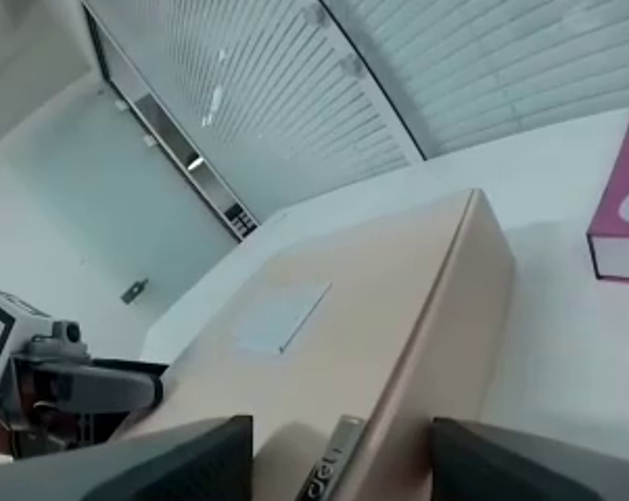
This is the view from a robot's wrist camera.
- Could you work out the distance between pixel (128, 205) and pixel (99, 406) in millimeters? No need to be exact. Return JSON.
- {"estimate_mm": 2242}
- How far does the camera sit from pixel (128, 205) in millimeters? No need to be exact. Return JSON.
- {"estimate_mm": 2058}
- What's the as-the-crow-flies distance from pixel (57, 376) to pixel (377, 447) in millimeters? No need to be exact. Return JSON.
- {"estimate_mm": 220}
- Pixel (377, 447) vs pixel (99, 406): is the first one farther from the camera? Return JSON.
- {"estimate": false}
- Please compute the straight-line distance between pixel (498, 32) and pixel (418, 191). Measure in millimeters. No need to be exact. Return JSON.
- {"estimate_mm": 220}
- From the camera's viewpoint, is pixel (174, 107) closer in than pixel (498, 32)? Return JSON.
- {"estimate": false}
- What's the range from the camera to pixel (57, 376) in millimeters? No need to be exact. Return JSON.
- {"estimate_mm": 177}
